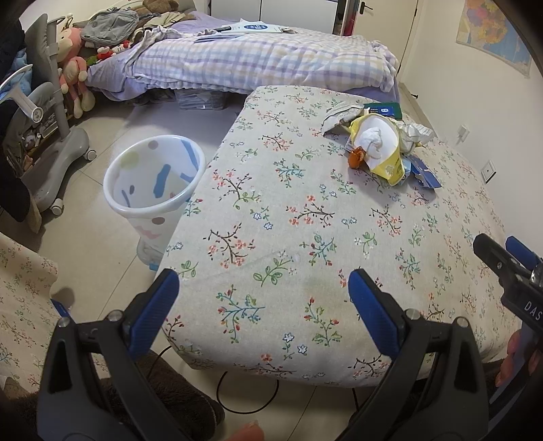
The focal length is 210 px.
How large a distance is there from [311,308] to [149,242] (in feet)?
1.03

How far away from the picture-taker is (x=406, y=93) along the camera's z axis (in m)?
1.78

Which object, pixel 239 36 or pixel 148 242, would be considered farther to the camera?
pixel 239 36

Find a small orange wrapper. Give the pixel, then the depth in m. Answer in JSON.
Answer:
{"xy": [357, 158], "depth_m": 0.278}

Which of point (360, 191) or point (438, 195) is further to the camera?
point (438, 195)

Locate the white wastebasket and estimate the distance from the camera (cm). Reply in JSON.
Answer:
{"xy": [154, 180], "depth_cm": 41.8}

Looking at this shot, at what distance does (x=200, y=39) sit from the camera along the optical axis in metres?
0.58

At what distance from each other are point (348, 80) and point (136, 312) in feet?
2.08

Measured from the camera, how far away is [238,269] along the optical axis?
0.21 m

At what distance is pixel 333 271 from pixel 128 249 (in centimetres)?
57.8

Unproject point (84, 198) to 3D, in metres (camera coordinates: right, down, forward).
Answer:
(-0.723, -0.062, 0.612)

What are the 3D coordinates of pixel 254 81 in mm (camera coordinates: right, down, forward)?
(-28, -427, 577)

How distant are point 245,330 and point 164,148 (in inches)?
14.07

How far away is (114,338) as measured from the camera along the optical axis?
4.9 cm

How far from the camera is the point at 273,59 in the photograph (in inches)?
20.60

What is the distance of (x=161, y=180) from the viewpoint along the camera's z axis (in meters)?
0.43

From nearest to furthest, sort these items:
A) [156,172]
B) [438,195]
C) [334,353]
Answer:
[334,353] → [438,195] → [156,172]

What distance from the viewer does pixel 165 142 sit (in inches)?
14.13

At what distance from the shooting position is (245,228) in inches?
9.26
